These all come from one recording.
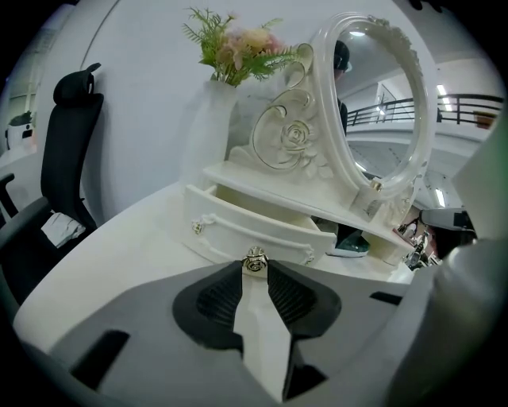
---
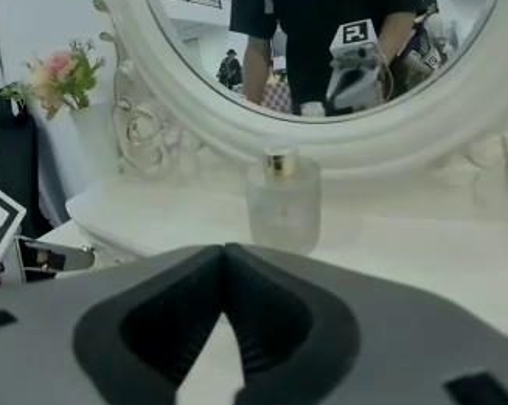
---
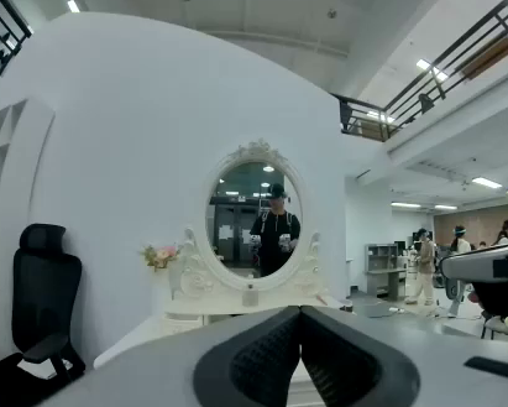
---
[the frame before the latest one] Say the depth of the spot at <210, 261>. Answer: Around 10 cm
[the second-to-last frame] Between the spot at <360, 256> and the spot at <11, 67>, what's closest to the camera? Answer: The spot at <360, 256>
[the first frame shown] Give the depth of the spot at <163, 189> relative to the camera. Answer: Around 24 cm
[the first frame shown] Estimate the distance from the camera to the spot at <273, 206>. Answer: Around 17 cm
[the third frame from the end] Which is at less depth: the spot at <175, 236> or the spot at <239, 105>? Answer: The spot at <175, 236>
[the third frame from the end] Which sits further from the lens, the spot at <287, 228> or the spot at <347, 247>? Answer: The spot at <347, 247>
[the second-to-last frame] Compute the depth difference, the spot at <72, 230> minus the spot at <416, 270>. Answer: Around 24 cm
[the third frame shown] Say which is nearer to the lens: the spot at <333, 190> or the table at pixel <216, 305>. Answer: The table at pixel <216, 305>
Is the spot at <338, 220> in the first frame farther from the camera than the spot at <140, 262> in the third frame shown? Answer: No
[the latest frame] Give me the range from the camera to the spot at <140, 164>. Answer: Around 91 cm
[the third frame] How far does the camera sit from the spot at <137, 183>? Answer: Around 89 cm
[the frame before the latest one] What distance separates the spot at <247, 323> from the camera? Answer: Around 10 cm
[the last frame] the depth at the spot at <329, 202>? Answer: Around 91 cm
